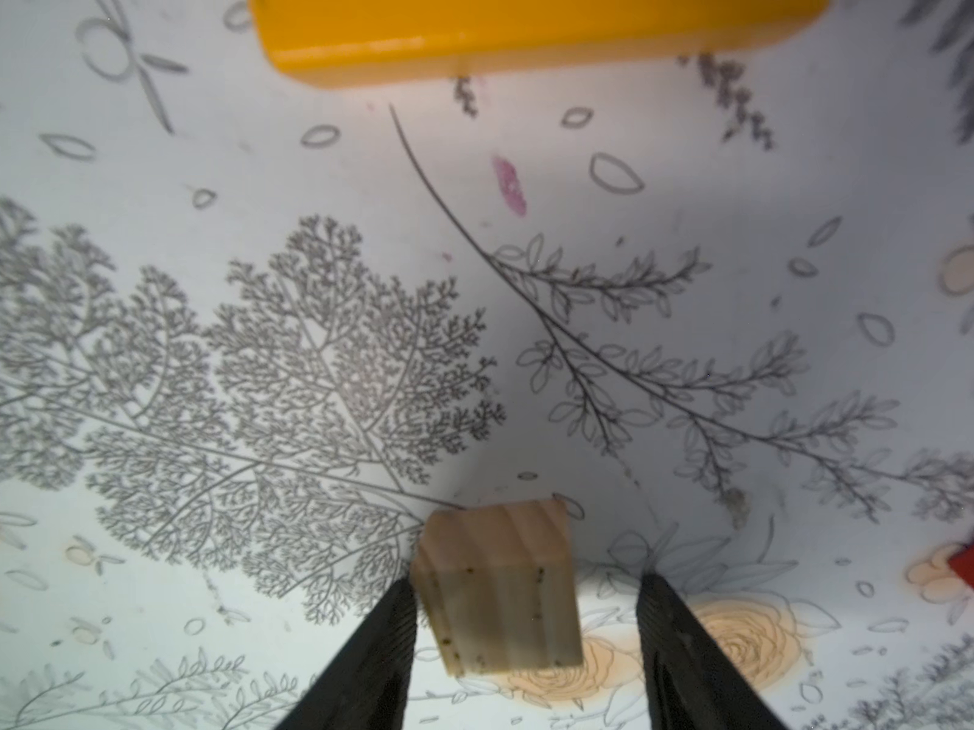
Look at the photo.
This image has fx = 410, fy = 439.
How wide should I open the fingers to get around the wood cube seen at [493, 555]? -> ~31 mm
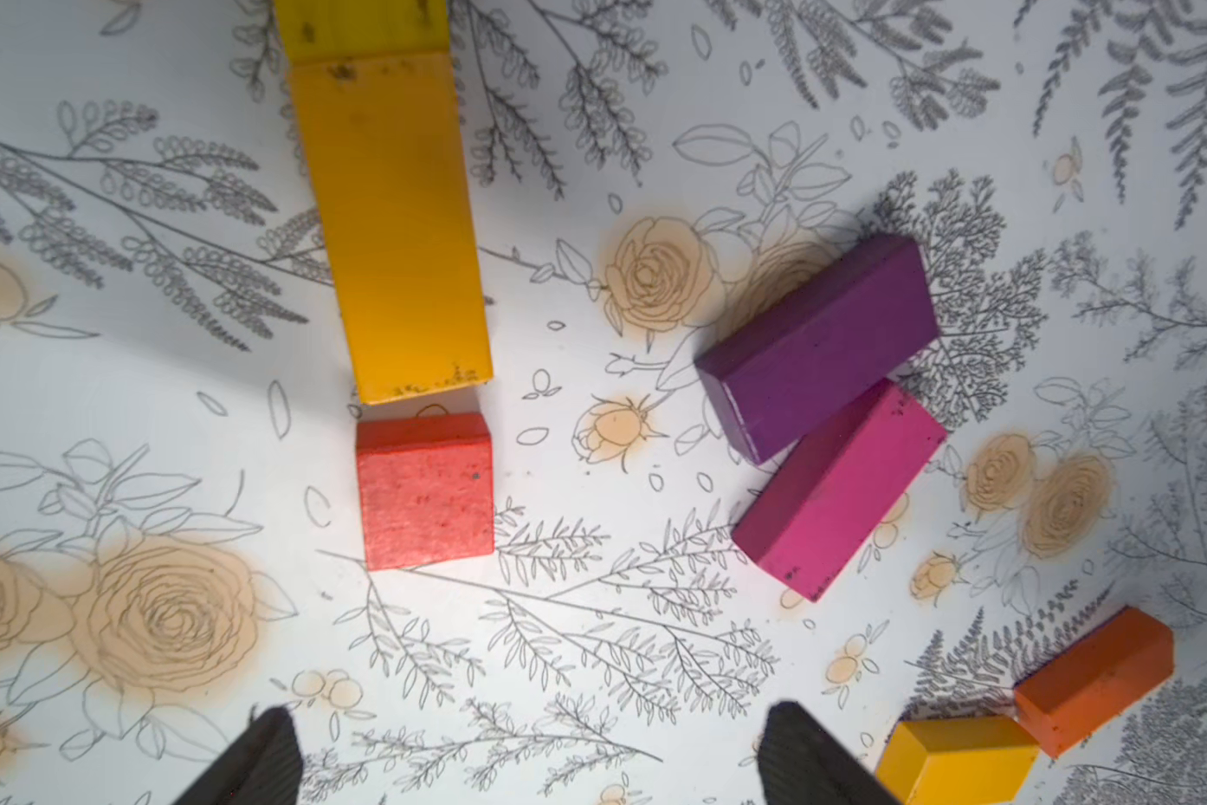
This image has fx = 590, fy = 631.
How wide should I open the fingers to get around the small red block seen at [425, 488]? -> ~30 mm
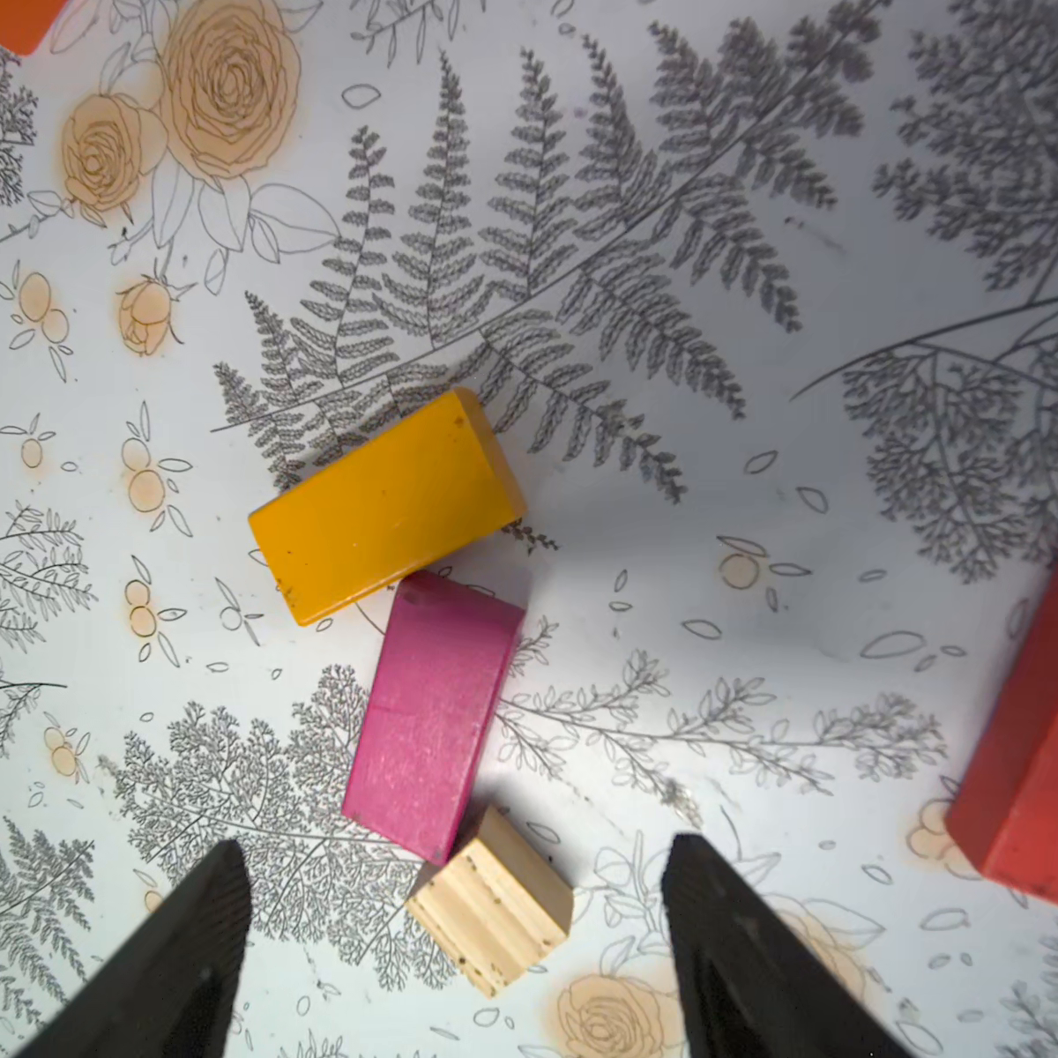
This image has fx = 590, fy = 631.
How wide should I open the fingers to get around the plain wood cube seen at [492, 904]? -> ~32 mm
